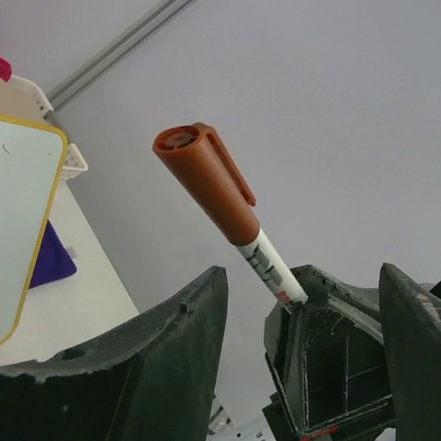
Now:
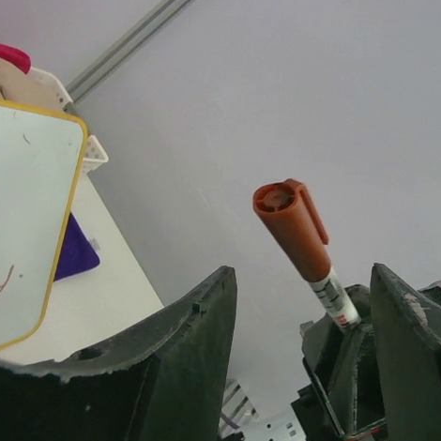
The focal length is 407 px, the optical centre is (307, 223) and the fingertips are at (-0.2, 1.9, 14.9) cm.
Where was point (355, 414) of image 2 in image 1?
[306, 407]
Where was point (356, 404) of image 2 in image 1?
[307, 396]
